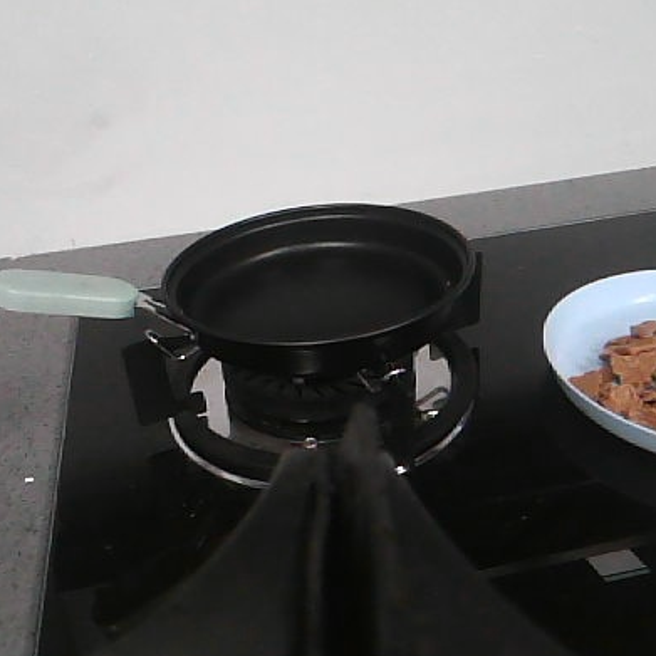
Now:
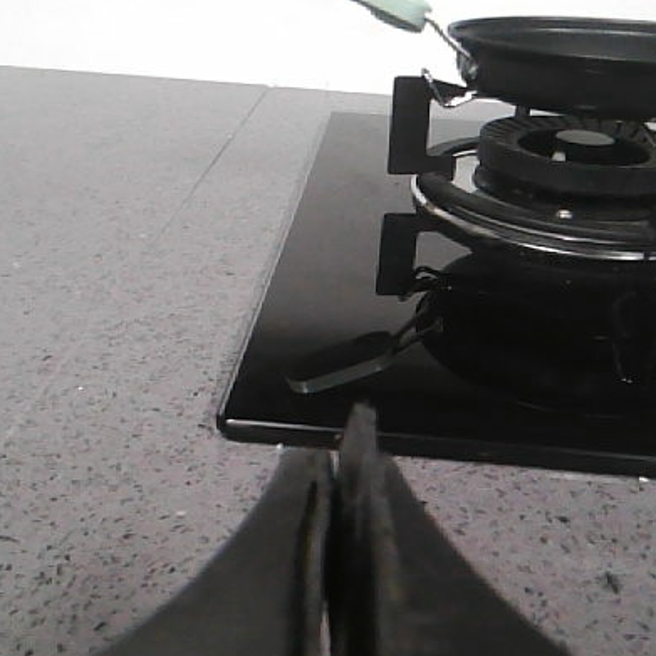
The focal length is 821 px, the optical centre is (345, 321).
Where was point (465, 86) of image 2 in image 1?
[190, 339]
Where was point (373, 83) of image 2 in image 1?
[117, 233]
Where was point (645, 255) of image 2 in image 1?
hidden
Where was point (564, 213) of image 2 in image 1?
[309, 444]
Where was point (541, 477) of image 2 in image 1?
out of view
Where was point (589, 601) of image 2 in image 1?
out of view
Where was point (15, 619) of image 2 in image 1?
out of view
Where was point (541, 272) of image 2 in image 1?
hidden
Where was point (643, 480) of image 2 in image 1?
out of view
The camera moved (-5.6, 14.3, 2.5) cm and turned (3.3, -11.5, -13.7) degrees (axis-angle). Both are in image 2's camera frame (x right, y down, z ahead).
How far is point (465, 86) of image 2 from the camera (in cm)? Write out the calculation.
Same point in image 1: (190, 339)
Lens distortion: small
Without the rotation = (190, 339) rotated by (-3.3, 11.5, 13.7) degrees = (350, 368)
Shift in y = 368 - 86 = 282 px
Pixels from centre = 368 - 321 = 47 px
Depth = (focal length * move down - pixels from centre * move ahead) / shift = (821 * 14.3 - 47 * 2.5) / 282 = (11740.3 - 117.5) / 282 = 11622.8 / 282 = 41.2 cm
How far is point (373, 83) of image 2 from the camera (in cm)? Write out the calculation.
Same point in image 1: (117, 233)
Lens distortion: small
Without the rotation = (117, 233) rotated by (-3.3, 11.5, 13.7) degrees = (307, 252)
Shift in y = 252 - 83 = 169 px
Pixels from centre = 252 - 321 = -69 px
Depth = (focal length * move down - pixels from centre * move ahead) / shift = (821 * 14.3 - (-69) * 2.5) / 169 = (11740.3 - (-172.5)) / 169 = 11912.8 / 169 = 70.5 cm
